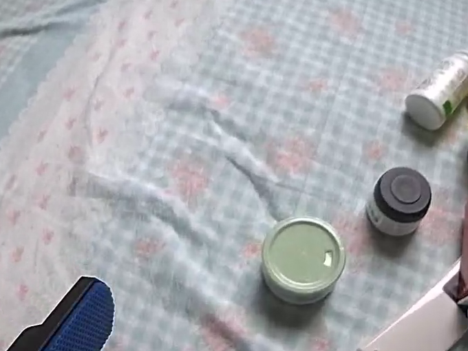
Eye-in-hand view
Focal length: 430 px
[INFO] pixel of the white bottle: 442,87
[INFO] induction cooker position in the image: No induction cooker visible.
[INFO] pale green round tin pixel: 303,259
